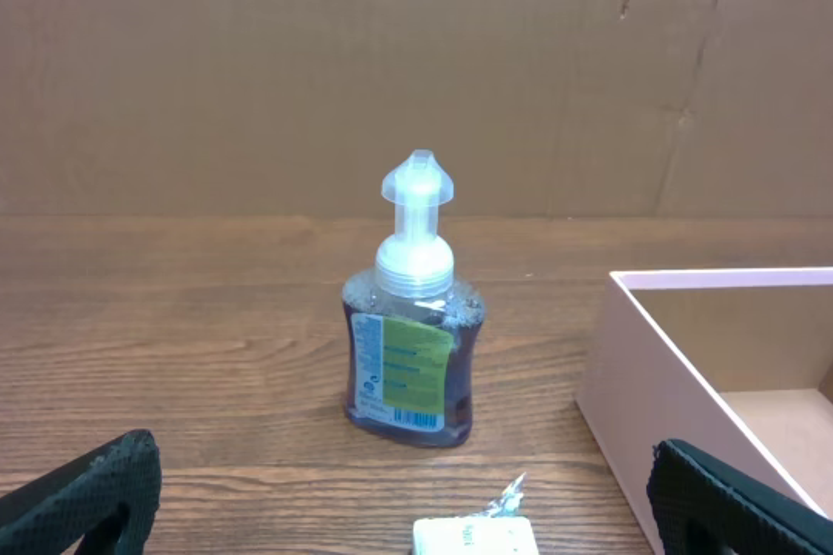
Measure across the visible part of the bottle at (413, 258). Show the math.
Real size: about 17.3 cm
Opposite edges: (413, 151), (413, 443)
Size in pixels = 443 - 151 = 292 px
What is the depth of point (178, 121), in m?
0.541
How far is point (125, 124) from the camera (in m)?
0.540
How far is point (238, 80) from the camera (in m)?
0.526
